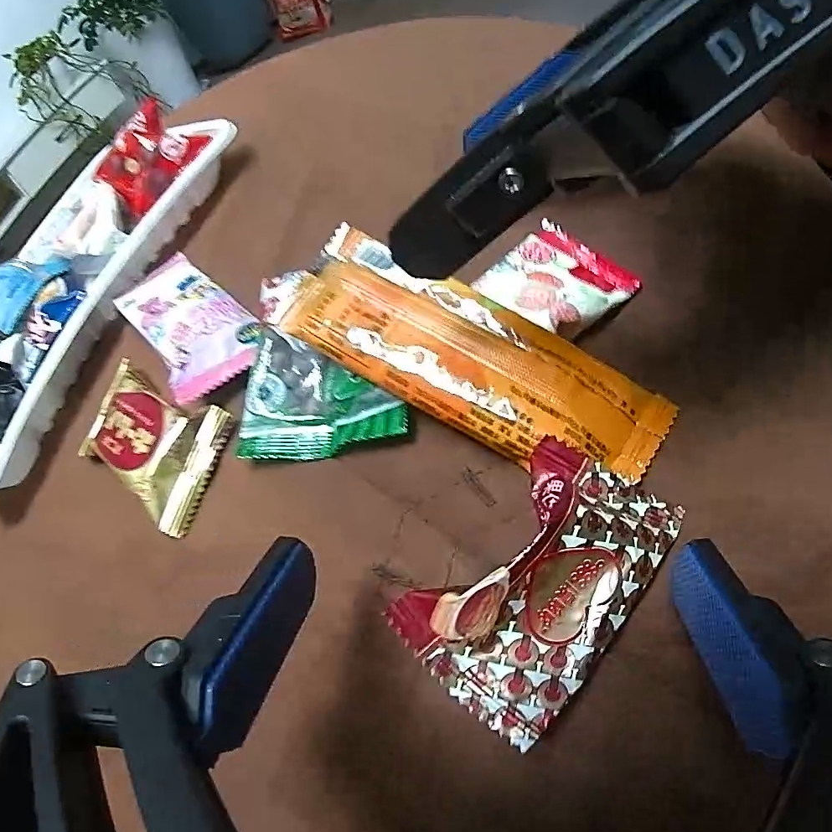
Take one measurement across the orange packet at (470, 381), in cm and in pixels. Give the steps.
Real size ≈ 3.8 cm
Edge pixels: (447, 424), (510, 311)
Apparent size = √((510 - 447)² + (424 - 311)²) = 129 px
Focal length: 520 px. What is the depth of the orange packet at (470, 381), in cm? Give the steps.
Distance = focal length × real size / apparent size = 520 × 3.8 / 129 = 15.3 cm
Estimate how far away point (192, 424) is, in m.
0.170
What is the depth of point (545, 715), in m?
0.116
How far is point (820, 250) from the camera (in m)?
0.170
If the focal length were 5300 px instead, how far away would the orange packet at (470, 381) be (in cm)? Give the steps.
Distance = focal length × real size / apparent size = 5300 × 3.8 / 129 = 156.1 cm
